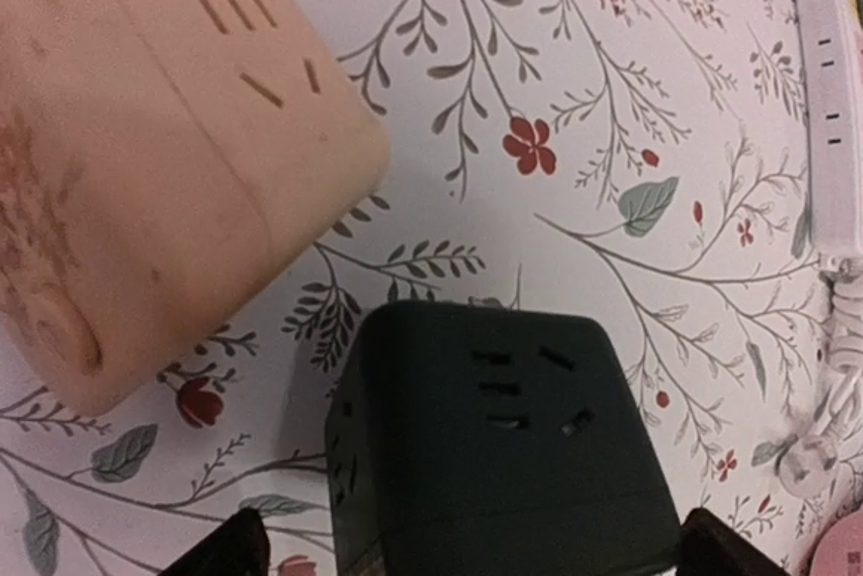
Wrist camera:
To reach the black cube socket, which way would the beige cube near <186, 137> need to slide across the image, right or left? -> Right
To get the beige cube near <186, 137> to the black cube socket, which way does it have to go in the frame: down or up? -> Down
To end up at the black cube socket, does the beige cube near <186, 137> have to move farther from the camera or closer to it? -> Farther
